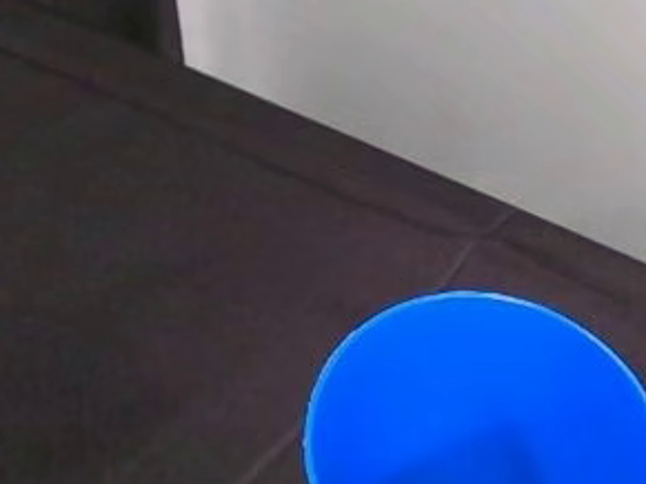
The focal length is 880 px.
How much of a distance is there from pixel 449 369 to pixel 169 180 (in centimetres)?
34.7

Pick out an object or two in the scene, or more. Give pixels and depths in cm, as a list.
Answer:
- blue cup (482, 476): 18.0 cm

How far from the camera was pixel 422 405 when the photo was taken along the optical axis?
0.174 m

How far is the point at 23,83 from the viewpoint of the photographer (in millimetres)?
583

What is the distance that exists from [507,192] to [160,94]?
0.373m

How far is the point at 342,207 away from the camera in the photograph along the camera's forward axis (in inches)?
18.49

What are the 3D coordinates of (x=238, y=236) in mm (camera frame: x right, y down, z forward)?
(-42, -3, 454)

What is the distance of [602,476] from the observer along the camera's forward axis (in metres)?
0.158

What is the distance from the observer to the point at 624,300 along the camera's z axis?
0.405 metres

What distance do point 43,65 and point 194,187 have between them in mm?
184

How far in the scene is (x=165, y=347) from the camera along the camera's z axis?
39.3 centimetres

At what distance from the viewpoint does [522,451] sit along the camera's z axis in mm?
173

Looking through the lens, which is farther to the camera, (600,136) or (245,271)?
(600,136)

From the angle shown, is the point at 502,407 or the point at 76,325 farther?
the point at 76,325

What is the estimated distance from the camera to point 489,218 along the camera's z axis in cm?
45.8

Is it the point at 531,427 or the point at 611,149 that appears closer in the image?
the point at 531,427

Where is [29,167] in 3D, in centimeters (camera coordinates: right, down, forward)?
(-16.2, -4.1, 50.7)

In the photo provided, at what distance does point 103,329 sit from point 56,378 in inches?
1.27
